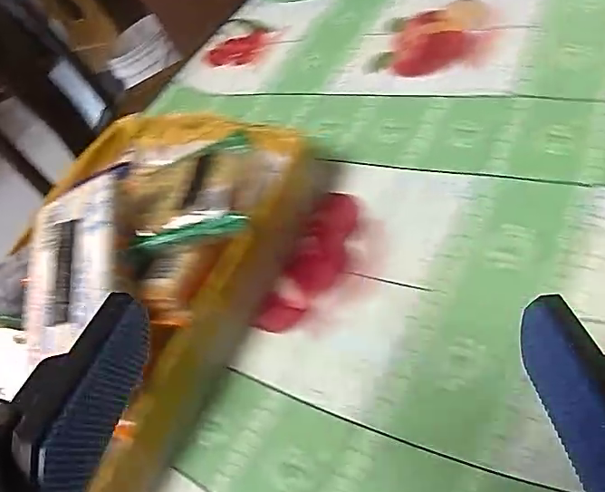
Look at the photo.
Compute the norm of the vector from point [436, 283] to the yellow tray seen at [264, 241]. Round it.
Roughly 8 centimeters

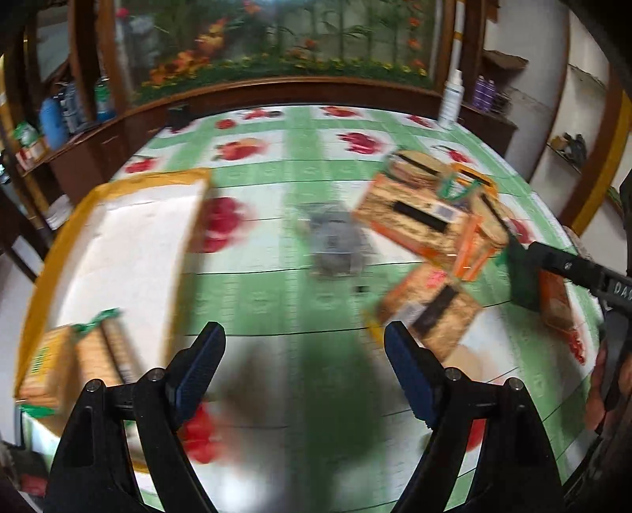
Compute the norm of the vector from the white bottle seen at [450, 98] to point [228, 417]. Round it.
Roughly 70 centimeters

